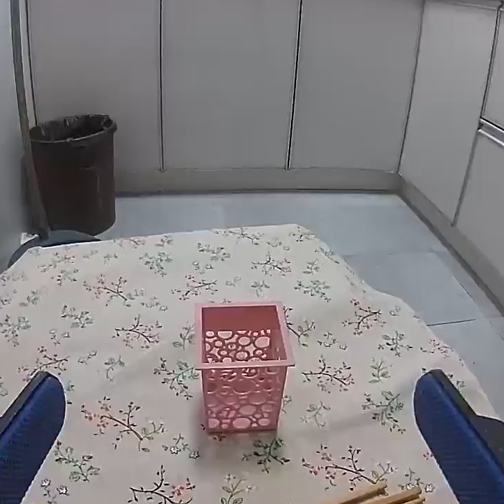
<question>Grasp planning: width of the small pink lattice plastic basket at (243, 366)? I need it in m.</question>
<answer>0.072 m.</answer>
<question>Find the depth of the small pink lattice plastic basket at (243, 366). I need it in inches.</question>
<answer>12.8 in.</answer>
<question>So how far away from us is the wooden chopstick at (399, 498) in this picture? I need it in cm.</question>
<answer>31.1 cm.</answer>
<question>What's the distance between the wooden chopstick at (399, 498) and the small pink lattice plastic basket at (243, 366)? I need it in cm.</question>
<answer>18.3 cm.</answer>
